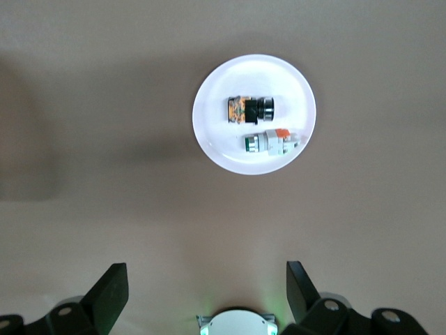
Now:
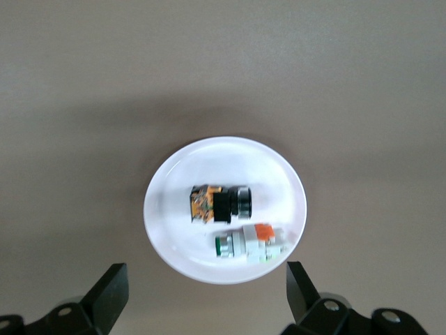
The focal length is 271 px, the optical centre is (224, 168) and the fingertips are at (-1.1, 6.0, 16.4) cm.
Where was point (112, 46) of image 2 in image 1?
out of view
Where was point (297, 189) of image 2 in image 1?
[310, 100]
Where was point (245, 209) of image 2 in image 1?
[269, 113]
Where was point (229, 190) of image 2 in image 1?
[257, 99]
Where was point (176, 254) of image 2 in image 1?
[215, 151]
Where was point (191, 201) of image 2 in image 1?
[228, 106]
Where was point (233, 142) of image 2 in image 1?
[261, 59]
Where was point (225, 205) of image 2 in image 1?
[254, 109]
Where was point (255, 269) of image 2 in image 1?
[274, 163]
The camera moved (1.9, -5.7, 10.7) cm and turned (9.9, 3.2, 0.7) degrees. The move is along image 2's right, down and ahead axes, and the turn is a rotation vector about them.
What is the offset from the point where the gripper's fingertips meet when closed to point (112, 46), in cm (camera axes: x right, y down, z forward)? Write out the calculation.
Match in image 1: out of view, so can't triangulate
Estimated depth ≈ 26.7 cm
Right of the camera ≈ -11.2 cm
Down from the camera ≈ -12.2 cm
From the fingertips = (right, down, depth) - fingertips = (-11.2, -12.2, 26.7) - (-1.1, 6.0, 16.4) = (-10.1, -18.2, 10.3) cm
Is that point where the fingertips would close? no
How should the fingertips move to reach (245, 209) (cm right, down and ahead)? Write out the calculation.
Match in image 1: (269, 113)
Lens distortion: small
Corrected for the turn = (269, 113) rotated by (-9.9, -3.2, -0.7) degrees = (252, 160)
Shift in y = 160 - 209 = -49 px
Pixels from centre = 160 - 168 = -8 px
Depth = (focal length × move down - pixels from centre × move ahead) / shift = (271 × (-5.7) - (-8) × 10.7) / (-49) = (-1544.7 - (-85.6)) / (-49) = -1459.1 / (-49) = 29.8 cm
Right of the camera = (x - centre x) × depth / focal length = (245 - 224) × 29.8 / 271 = 2.3 cm
Down from the camera = (y - centre y) × depth / focal length = (209 - 168) × 29.8 / 271 = 4.5 cm
From the fingertips = (right, down, depth) - fingertips = (2.3, 4.5, 29.8) - (-1.1, 6.0, 16.4) = (3.4, -1.5, 13.4) cm
Is that point where the fingertips would close? no
